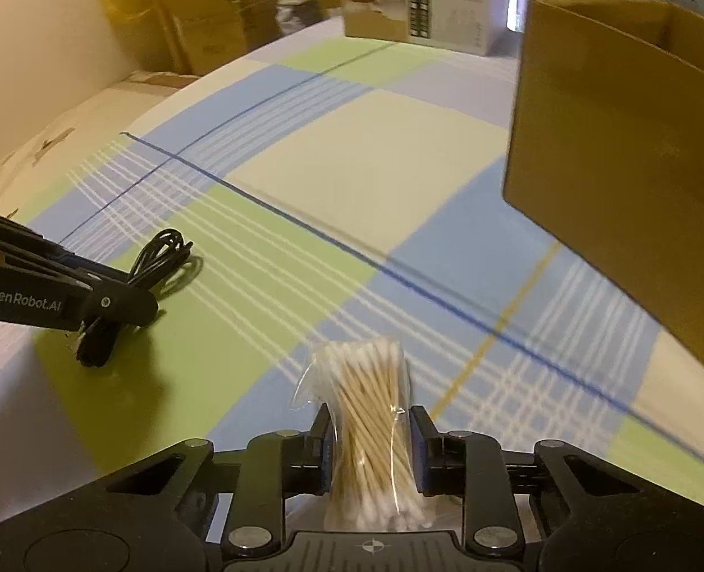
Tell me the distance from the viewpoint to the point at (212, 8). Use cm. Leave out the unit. 91.0
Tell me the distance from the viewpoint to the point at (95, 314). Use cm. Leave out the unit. 17.4
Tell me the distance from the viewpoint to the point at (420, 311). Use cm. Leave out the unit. 20.3
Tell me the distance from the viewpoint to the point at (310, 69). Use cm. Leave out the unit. 40.5
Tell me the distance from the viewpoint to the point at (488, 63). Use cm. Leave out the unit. 39.0
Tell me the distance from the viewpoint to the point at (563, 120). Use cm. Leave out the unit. 17.4
